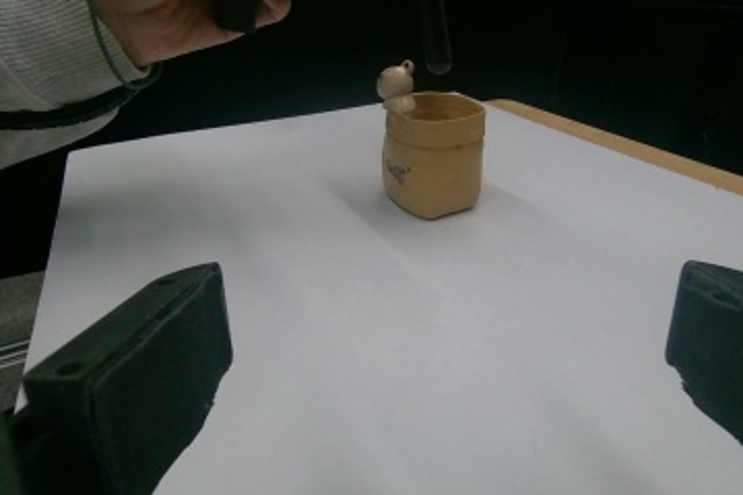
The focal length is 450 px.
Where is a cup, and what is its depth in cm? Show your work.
Pixel: (434, 155)
Edges: (382, 148), (481, 148)
Span in pixels = 481 - 382 = 99 px
Actual span ~ 7.6 cm
Depth = focal length * actual span / span in pixels = 450 * 7.6 / 99 = 34.5 cm
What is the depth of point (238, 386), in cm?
20.8
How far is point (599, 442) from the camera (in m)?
0.185
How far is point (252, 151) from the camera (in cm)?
46.7
